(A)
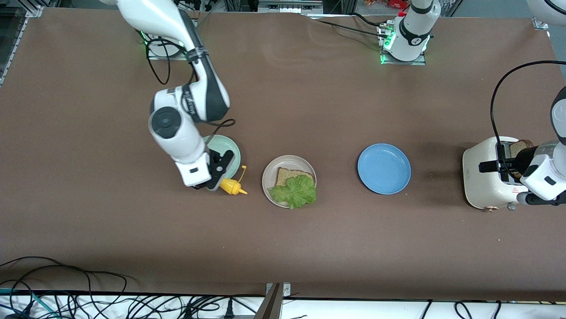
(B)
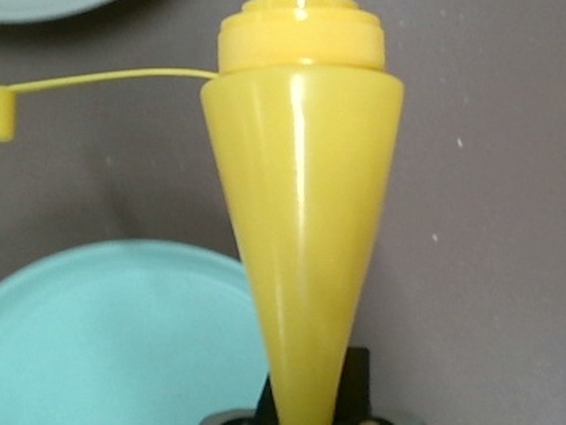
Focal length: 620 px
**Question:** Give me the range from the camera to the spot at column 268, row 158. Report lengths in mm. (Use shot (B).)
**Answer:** 125 millimetres

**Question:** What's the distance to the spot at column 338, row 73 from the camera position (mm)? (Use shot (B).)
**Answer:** 123 millimetres

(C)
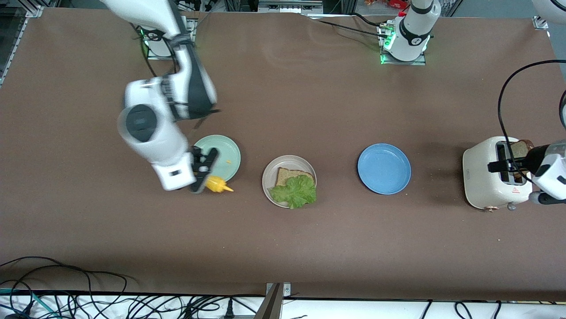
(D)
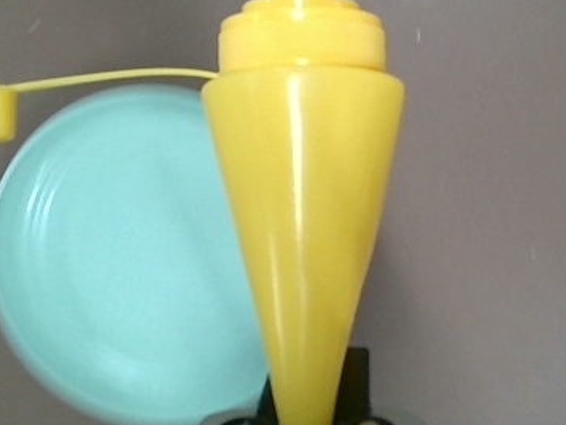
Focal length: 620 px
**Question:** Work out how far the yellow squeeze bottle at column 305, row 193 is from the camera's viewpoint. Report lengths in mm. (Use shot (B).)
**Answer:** 124 millimetres

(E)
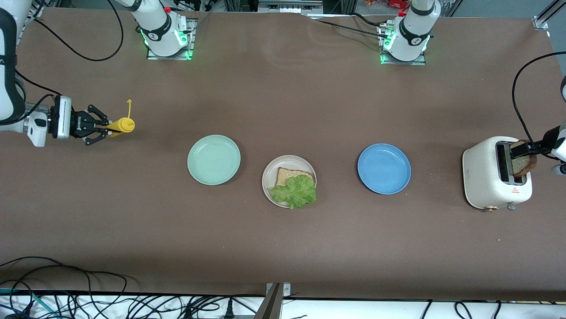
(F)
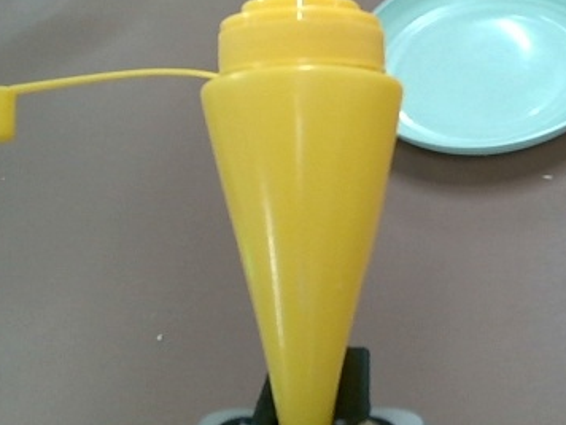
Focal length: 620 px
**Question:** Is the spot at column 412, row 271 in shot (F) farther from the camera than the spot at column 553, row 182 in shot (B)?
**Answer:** yes

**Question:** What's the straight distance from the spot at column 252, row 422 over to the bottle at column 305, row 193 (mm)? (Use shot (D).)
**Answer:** 46 millimetres

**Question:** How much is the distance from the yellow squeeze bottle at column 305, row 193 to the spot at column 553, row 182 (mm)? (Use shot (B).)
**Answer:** 205 millimetres

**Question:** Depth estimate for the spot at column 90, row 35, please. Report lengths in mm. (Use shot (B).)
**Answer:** 286 millimetres

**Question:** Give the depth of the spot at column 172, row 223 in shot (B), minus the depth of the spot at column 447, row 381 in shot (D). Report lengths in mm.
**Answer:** -91 millimetres

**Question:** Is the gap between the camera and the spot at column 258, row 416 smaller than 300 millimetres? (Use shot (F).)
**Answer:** yes

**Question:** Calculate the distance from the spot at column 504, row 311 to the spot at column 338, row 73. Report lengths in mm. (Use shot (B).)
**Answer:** 212 millimetres

